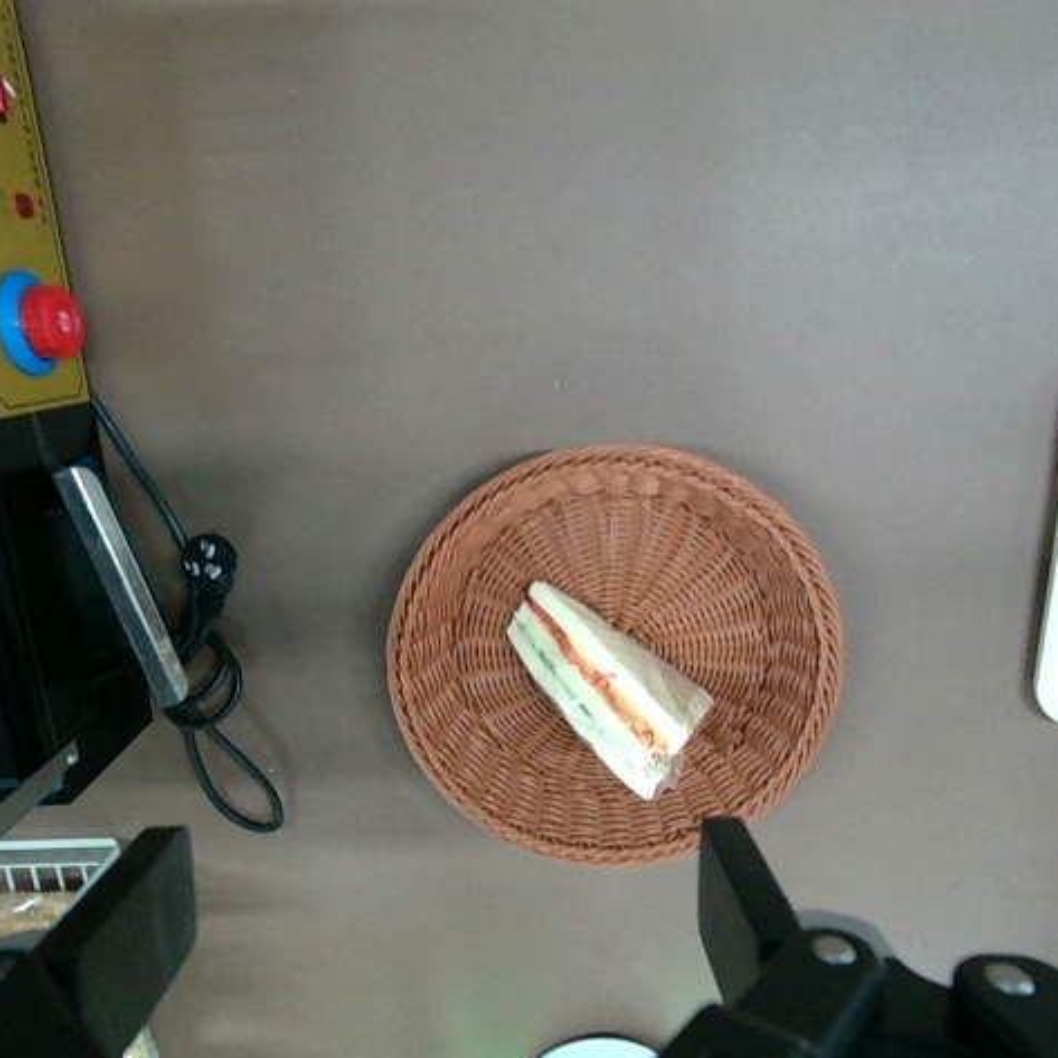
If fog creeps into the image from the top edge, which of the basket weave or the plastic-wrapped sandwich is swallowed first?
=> The basket weave.
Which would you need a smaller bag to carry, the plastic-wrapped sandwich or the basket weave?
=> The plastic-wrapped sandwich.
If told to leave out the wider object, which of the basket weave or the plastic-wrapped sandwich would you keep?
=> The plastic-wrapped sandwich.
